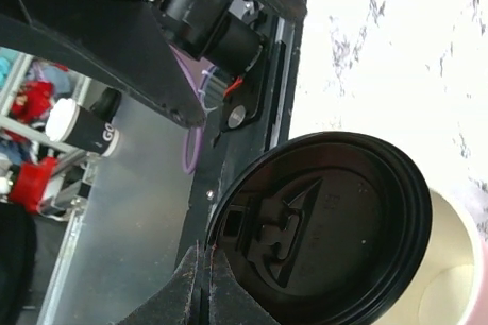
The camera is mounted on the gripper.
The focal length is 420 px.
<question>Give me the depth of the lid at pixel (321, 227). [centimetres]</question>
<answer>16.4 centimetres.</answer>
<question>What's the biggest dimension of the cup at pixel (73, 126)? [centimetres]</question>
<answer>13.6 centimetres.</answer>
<question>How broad is the cup at pixel (73, 126)? [centimetres]</question>
<answer>7.4 centimetres.</answer>
